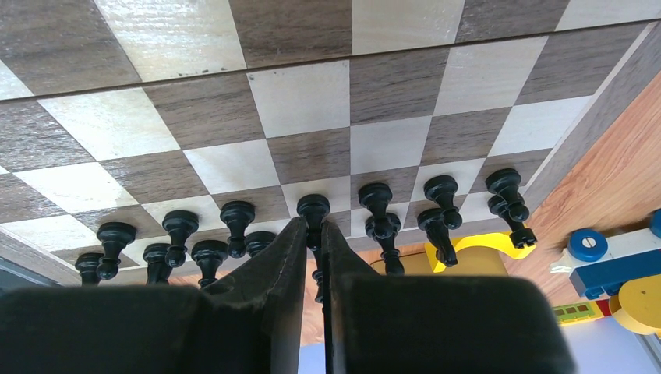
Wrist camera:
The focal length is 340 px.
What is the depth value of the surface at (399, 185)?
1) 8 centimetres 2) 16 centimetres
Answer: 2
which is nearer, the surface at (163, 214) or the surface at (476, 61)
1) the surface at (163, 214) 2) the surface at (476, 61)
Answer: 2
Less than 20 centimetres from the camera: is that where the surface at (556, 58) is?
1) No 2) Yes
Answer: 2
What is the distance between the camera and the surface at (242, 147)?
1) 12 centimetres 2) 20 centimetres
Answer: 1
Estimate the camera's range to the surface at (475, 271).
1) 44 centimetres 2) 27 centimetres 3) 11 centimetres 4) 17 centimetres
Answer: 2
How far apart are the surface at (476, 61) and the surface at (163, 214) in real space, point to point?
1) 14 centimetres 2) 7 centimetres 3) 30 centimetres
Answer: 1
